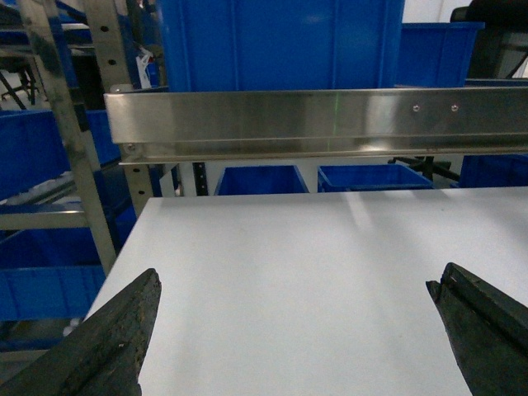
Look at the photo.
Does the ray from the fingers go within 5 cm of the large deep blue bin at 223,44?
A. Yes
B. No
B.
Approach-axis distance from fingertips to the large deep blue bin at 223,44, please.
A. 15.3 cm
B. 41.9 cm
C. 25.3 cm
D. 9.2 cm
B.
